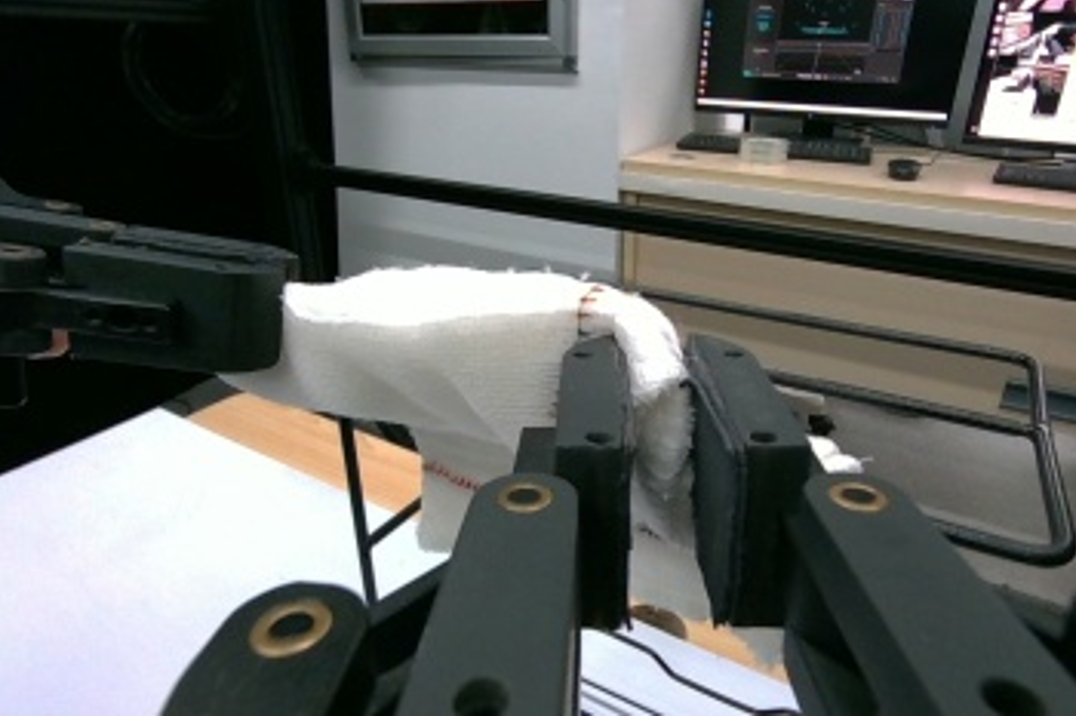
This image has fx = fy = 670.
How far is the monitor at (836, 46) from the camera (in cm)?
154.6
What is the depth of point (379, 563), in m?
0.49
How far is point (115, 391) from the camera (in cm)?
172.4
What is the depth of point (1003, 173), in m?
1.28
